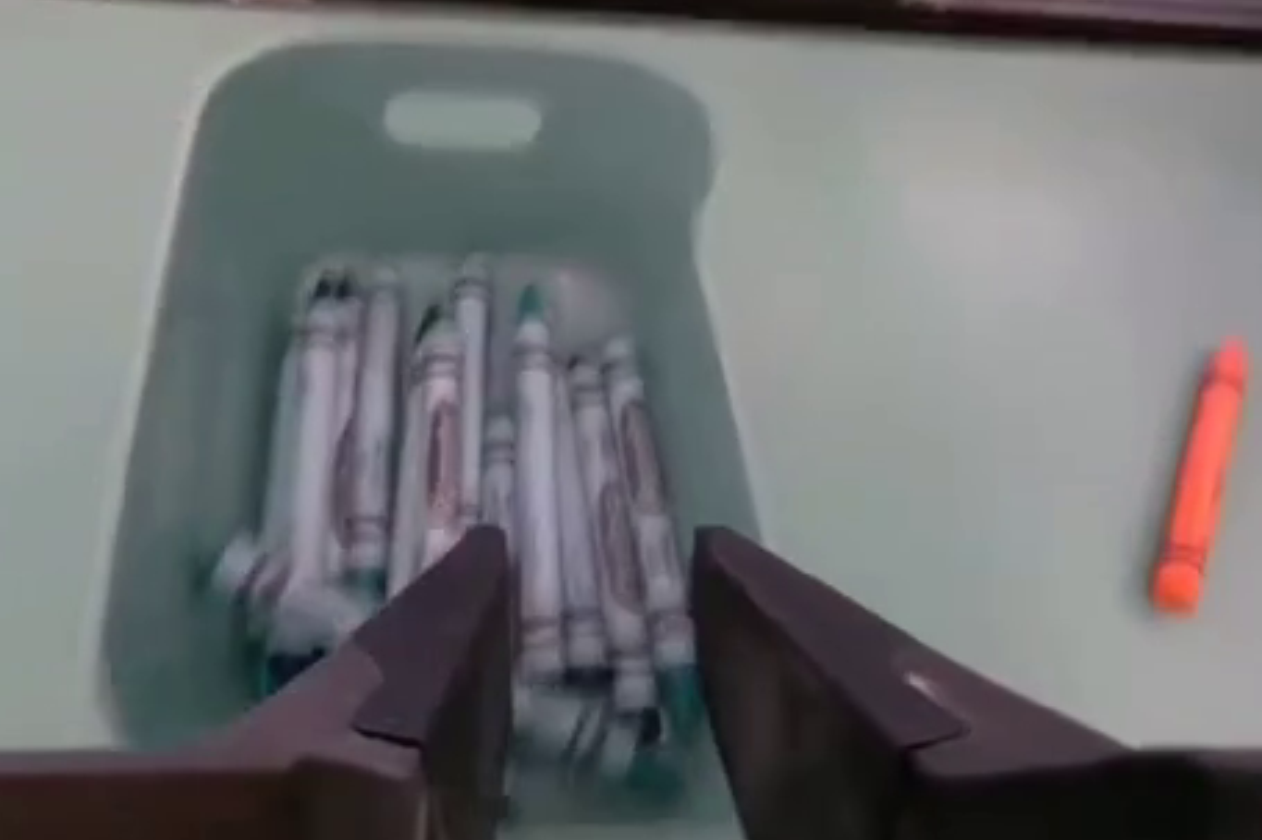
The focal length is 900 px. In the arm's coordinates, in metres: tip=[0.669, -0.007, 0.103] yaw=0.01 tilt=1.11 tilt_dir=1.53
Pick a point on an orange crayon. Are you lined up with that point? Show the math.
Orange crayon: at (1180, 575)
Spot straight below the gripper: (524, 824)
Error right in the image ≈ 0.159 m
Error up in the image ≈ 0.058 m
Image right, in the arm's axes = (cos(yaw), sin(yaw)) = (cos(0.01), sin(0.01)) = (1.000, 0.010)
Image up, in the arm's axes = (-sin(yaw), cos(yaw)) = (-0.010, 1.000)
Move = error right × image right + error up × image up = 0.159 × (1.000, 0.010) + 0.058 × (-0.010, 1.000) = (0.158, 0.060) m
Target = tip + move = (0.669, -0.007) + (0.158, 0.060) = (0.827, 0.053) m
Distance to move = √(0.158² + 0.060²) = 0.169 m
Lined up (within 0.02 m)? 0.169 ≥ 0.02, so no
